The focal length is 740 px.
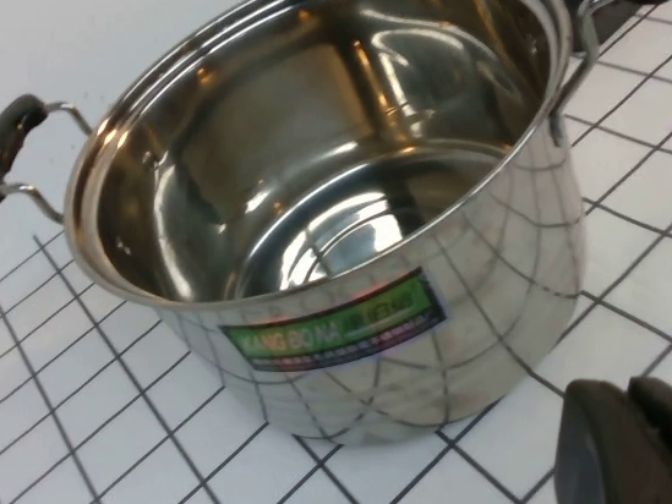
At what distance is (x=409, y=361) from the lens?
11.76 inches

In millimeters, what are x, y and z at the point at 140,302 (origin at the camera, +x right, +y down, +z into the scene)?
(-75, 19, 282)

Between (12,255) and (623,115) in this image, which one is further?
(12,255)

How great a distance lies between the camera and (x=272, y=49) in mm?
427

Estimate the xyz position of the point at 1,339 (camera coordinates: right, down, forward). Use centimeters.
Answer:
(-23.6, 6.2, 52.5)

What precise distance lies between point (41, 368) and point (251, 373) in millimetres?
231

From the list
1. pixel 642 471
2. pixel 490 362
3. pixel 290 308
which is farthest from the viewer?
pixel 490 362

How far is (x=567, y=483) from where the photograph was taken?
0.109 meters

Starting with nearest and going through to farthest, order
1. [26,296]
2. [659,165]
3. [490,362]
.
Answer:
[490,362] < [659,165] < [26,296]

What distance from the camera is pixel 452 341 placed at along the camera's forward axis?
0.979ft

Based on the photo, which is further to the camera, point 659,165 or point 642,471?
point 659,165

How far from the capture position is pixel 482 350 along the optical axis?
1.024 ft

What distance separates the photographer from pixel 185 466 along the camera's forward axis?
38.9cm

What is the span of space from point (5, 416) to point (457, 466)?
29.6cm

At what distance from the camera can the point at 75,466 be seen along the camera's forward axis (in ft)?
1.371

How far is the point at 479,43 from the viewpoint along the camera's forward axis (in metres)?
0.378

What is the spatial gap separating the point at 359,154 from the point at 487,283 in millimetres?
202

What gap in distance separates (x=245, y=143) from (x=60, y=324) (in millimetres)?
189

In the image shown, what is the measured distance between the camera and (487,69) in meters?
0.385

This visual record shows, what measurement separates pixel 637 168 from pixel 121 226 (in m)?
0.274

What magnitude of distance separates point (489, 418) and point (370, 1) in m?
0.228

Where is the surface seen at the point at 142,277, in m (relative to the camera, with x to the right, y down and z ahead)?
(-0.094, 0.012, 0.360)
